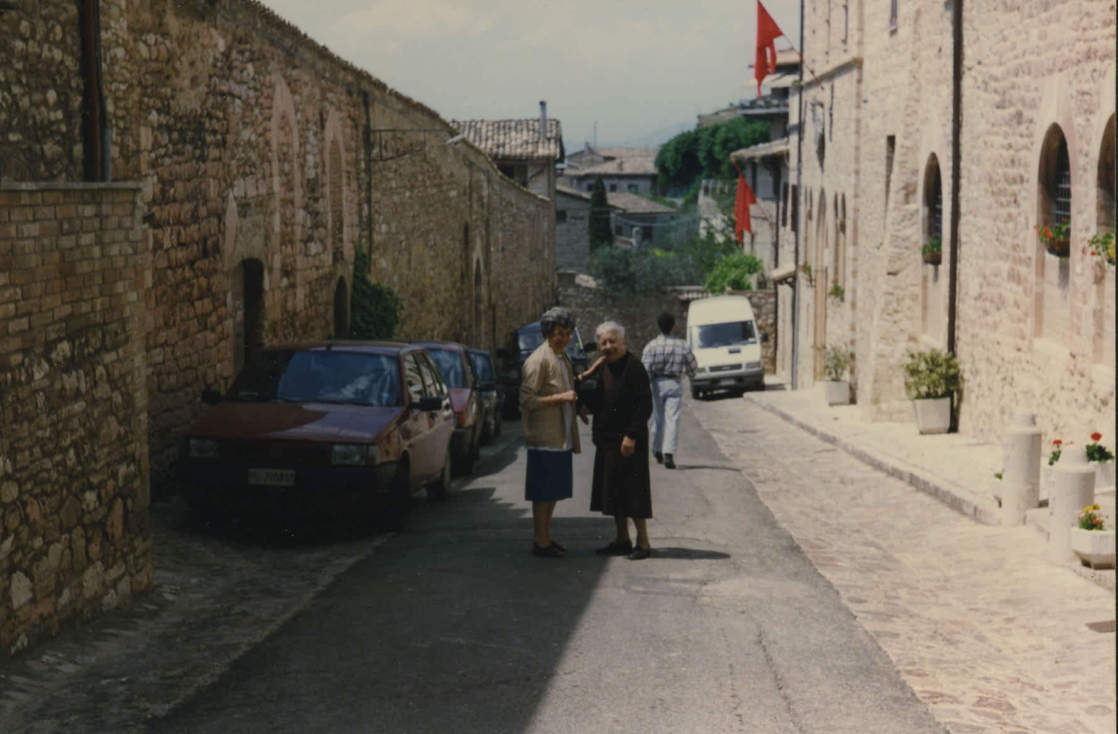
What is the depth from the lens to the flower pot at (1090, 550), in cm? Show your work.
Edges: (1071, 547), (1115, 547)
Real size parallel to the image plane: about 27.8 cm
Size in the image = 1115 - 1071 = 44 px
Focal length: about 1330 px
Distance from the camera = focal length * real size / size in the image = 1330 * 27.8 / 44 = 840.3 cm
